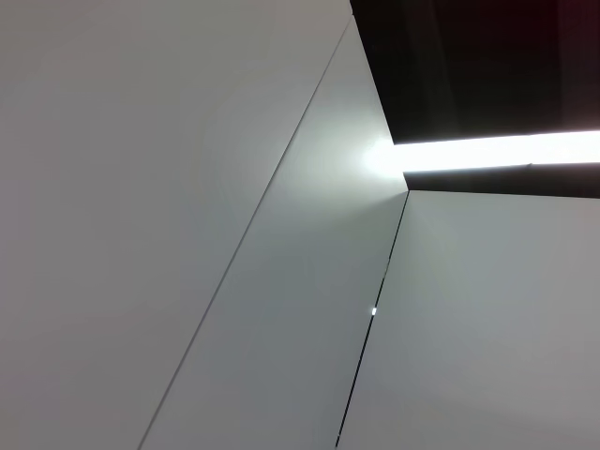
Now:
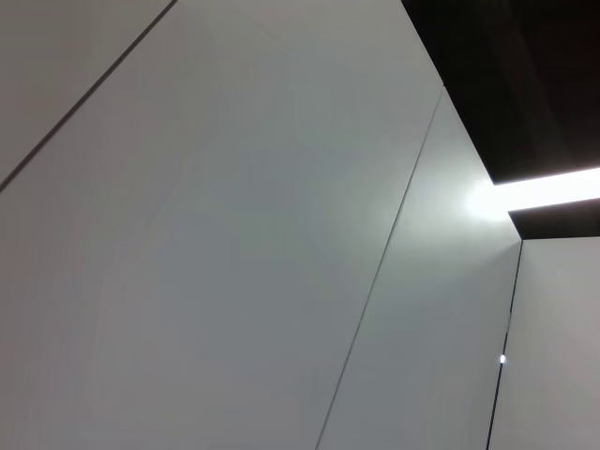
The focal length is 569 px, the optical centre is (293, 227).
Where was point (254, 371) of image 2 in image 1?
[105, 289]
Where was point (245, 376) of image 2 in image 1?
[92, 293]
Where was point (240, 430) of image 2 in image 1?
[80, 354]
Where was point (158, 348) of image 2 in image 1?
out of view
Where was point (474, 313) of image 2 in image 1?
[356, 256]
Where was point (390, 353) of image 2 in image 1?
[266, 286]
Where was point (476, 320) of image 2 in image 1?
[357, 262]
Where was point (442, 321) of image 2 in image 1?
[324, 259]
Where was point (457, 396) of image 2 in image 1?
[329, 335]
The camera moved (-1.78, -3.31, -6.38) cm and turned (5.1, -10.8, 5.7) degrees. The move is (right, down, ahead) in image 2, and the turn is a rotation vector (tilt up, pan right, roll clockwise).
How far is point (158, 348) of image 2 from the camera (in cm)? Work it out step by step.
Match in image 1: out of view, so can't triangulate
Depth ≈ 45.6 cm
